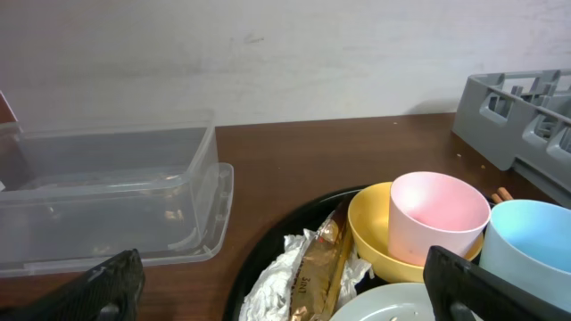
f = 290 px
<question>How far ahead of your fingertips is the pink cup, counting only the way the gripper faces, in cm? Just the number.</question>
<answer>15.9</answer>
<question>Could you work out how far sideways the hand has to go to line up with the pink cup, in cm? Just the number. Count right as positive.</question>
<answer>14.8</answer>
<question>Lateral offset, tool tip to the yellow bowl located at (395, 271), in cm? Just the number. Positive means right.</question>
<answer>9.4</answer>
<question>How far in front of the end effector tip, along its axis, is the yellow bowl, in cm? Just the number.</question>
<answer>10.9</answer>
